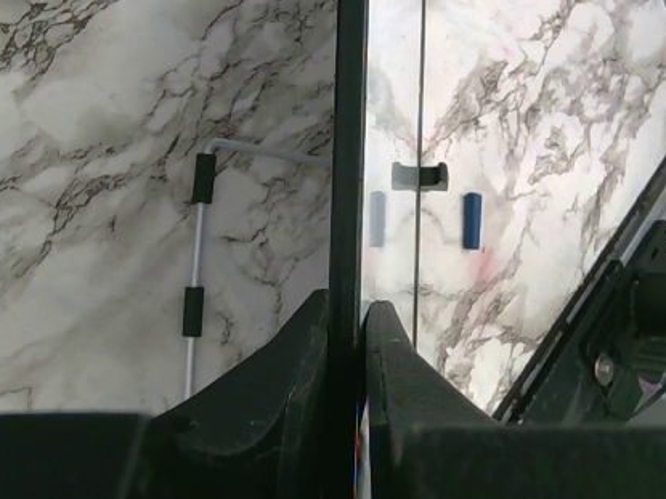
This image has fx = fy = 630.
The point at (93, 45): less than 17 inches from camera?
Yes.
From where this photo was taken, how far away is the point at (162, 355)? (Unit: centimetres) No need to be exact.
Around 33 centimetres.
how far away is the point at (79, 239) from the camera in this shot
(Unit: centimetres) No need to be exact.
The depth is 30 centimetres.
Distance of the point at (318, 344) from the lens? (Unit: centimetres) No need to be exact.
11 centimetres or so.
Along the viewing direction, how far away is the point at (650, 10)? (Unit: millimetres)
About 642 millimetres.
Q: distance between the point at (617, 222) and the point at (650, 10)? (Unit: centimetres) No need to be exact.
Around 24 centimetres, point to point.
